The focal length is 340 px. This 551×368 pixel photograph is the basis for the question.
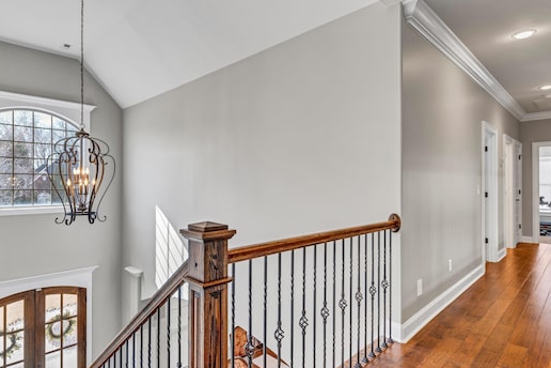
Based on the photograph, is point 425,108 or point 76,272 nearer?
point 425,108

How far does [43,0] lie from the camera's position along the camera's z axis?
4.00m

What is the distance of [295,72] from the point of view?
3478 millimetres

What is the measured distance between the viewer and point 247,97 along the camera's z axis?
399 cm

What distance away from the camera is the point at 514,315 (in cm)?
316

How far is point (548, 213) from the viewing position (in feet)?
29.5

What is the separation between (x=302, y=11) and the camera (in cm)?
316

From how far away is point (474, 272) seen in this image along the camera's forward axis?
4198 mm

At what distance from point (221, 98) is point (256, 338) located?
291 cm

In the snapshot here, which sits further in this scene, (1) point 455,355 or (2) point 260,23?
(2) point 260,23

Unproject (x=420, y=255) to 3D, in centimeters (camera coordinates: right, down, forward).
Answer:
(126, 62, 301)

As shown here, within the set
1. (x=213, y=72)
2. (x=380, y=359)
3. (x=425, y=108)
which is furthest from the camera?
(x=213, y=72)

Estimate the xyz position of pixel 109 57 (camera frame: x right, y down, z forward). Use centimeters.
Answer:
(-267, -204, 531)

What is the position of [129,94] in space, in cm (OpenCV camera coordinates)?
(-262, -161, 596)

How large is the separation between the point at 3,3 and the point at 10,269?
377 centimetres

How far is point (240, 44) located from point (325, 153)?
5.51ft

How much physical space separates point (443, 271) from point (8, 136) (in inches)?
250

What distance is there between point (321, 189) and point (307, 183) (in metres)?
0.19

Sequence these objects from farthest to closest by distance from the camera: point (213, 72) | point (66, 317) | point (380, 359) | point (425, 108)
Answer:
point (66, 317)
point (213, 72)
point (425, 108)
point (380, 359)

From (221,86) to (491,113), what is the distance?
3.97 m

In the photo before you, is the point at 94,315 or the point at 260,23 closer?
the point at 260,23

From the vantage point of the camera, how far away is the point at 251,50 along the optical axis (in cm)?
384

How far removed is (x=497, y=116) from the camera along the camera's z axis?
17.5 ft
